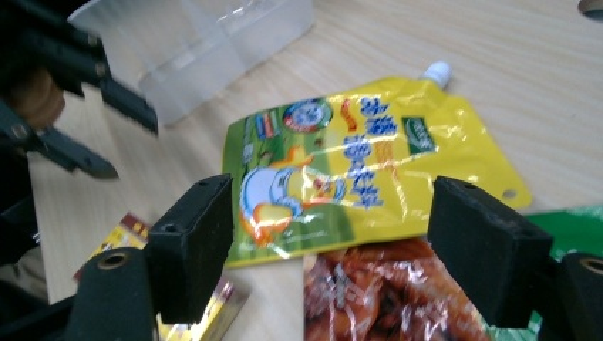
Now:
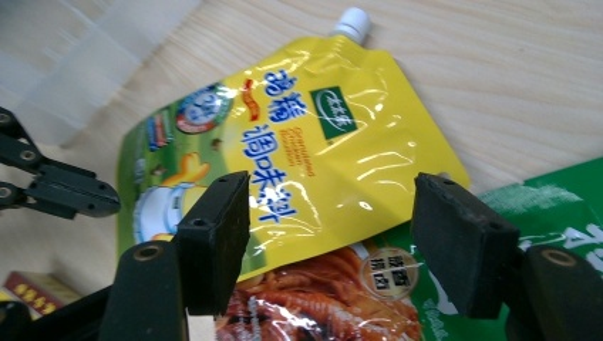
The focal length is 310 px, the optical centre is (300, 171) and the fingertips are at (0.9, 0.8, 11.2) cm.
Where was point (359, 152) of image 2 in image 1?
[438, 167]
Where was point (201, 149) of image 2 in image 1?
[306, 145]
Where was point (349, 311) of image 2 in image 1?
[422, 284]
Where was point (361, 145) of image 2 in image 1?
[440, 163]
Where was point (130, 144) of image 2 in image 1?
[236, 132]
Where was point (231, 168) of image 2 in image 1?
[331, 163]
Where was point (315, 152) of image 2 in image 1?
[400, 162]
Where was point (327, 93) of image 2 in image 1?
[414, 120]
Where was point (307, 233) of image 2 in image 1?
[390, 221]
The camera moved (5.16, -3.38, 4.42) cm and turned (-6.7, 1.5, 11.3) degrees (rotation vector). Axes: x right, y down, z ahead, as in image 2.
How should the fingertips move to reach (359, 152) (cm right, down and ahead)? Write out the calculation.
Match in image 1: (438, 167)
Lens distortion: small
Corrected for the turn = (438, 167) rotated by (6.7, -1.5, -11.3) degrees = (423, 105)
Disparity in x = 423 - 359 = 64 px
Pixels from centre = 423 - 300 = 123 px
Depth = (focal length * move right - pixels from centre * move ahead) / disparity = (310 * 5.16 - 123 * 4.42) / 64 = (1599.6 - 543.66) / 64 = 1055.94 / 64 = 16.5 cm
Right of the camera = (x - centre x) * depth / focal length = (359 - 300) * 16.5 / 310 = 3.1 cm
Down from the camera = (y - centre y) * depth / focal length = (152 - 171) * 16.5 / 310 = -1.0 cm
Offset = (right, down, depth) - fingertips = (3.1, -1.0, 16.5) - (0.9, 0.8, 11.2) = (2.2, -1.8, 5.3) cm
If I closed now, would that point be between the fingertips? no
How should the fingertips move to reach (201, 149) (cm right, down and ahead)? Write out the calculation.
Match in image 1: (306, 145)
Lens distortion: small
Corrected for the turn = (306, 145) rotated by (6.7, -1.5, -11.3) degrees = (289, 108)
Disparity in x = 289 - 201 = 88 px
Pixels from centre = 289 - 300 = -11 px
Depth = (focal length * move right - pixels from centre * move ahead) / disparity = (310 * 5.16 - (-11) * 4.42) / 88 = (1599.6 - (-48.62)) / 88 = 1648.22 / 88 = 18.7 cm
Right of the camera = (x - centre x) * depth / focal length = (201 - 300) * 18.7 / 310 = -6.0 cm
Down from the camera = (y - centre y) * depth / focal length = (149 - 171) * 18.7 / 310 = -1.3 cm
Offset = (right, down, depth) - fingertips = (-6.0, -1.3, 18.7) - (0.9, 0.8, 11.2) = (-6.9, -2.1, 7.5) cm
If I closed now, would that point be between the fingertips? no
